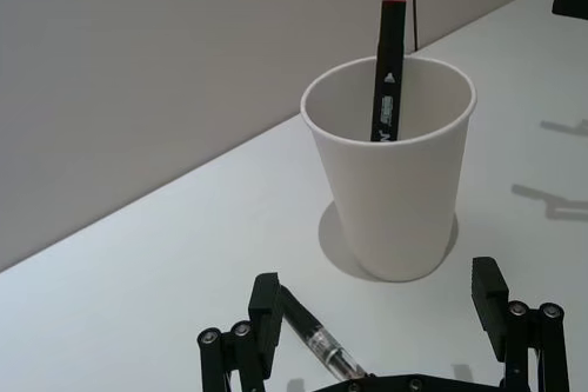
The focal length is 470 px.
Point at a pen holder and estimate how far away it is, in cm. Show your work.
Location: (394, 187)
Edge pixels: (319, 152), (457, 179)
Apparent size = √((457 - 319)² + (179 - 152)²) = 141 px
True size ≈ 7.3 cm
Depth = focal length × true size / apparent size = 470 × 7.3 / 141 = 24.3 cm
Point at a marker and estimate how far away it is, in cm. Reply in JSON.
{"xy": [388, 68], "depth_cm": 25.4}
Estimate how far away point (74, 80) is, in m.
0.31
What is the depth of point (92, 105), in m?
0.32
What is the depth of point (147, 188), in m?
0.37
